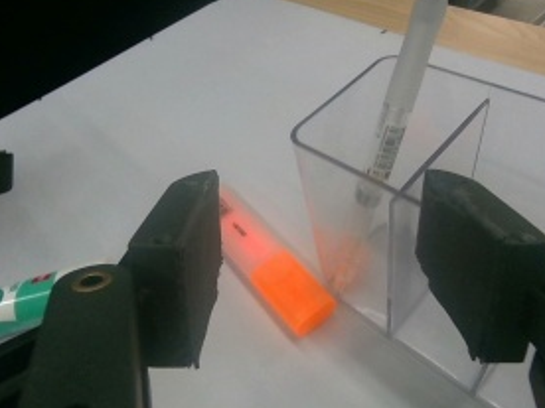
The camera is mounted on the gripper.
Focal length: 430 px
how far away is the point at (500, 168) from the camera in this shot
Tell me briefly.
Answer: Close to 0.160 m.
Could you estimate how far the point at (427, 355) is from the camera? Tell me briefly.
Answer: 0.188 m.
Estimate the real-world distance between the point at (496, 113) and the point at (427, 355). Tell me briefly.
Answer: Estimated: 0.108 m.
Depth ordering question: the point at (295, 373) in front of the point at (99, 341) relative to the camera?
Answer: no
